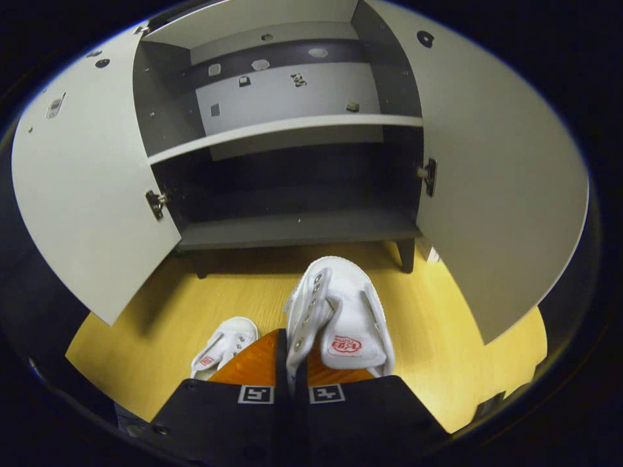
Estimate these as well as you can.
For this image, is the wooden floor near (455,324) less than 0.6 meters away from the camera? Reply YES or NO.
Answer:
YES
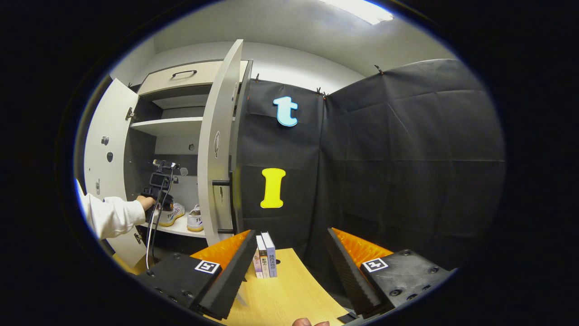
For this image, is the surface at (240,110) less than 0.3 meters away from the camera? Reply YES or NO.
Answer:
NO
